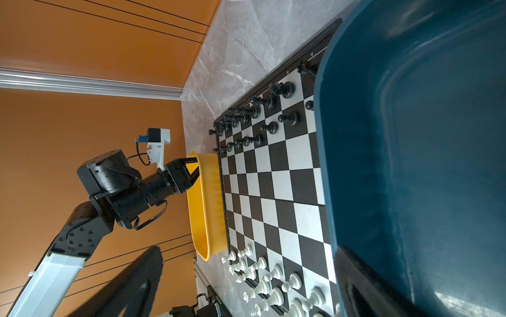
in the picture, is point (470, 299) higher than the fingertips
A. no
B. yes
A.
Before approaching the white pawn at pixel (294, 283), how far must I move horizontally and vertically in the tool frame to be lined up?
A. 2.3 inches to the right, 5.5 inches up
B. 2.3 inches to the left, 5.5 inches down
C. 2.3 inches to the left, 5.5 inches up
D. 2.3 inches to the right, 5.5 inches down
D.
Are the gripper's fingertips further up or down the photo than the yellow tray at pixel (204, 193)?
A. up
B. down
B.
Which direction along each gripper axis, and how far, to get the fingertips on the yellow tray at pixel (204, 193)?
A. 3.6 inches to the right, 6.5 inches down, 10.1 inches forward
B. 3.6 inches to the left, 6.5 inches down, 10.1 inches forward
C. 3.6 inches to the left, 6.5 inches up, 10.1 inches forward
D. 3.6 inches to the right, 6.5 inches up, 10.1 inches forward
B.
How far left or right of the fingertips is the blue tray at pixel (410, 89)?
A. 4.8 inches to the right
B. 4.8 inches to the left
A.
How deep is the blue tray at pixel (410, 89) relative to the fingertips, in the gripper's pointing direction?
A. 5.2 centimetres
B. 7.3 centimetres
B.
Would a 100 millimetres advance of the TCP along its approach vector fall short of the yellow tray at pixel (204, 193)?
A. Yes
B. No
A.
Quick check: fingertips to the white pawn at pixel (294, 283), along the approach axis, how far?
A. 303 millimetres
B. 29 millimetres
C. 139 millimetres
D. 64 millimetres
D.
